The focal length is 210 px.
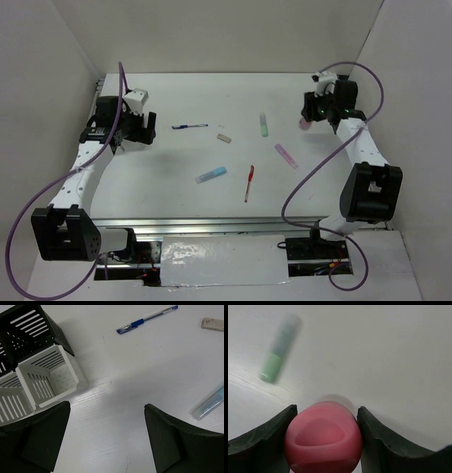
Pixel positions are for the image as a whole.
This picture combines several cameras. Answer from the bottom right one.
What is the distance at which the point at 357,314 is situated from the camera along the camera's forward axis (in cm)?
33.1

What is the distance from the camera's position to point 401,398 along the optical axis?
0.32m

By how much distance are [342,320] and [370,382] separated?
0.11m

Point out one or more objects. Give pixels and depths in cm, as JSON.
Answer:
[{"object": "stubby pale-green marker", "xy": [279, 349], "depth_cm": 32.2}]

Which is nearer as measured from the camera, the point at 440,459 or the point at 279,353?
the point at 440,459

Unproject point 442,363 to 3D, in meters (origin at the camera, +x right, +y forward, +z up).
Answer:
(0.163, 0.329, 0.041)

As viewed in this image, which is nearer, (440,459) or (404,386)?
(440,459)

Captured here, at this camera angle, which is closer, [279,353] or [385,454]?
[385,454]

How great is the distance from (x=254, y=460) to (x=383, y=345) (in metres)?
0.29

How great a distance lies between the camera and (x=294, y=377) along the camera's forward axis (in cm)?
32.0

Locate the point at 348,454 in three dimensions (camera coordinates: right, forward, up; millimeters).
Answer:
(4, 103, -33)

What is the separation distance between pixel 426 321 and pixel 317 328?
6.98 inches

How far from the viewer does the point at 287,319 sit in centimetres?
32.6

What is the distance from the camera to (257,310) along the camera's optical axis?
12.86 inches

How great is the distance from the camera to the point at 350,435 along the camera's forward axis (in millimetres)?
106

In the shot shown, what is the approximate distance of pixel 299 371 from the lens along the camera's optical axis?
12.65 inches

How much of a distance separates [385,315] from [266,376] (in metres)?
0.21

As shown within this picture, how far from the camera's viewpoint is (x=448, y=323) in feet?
1.09
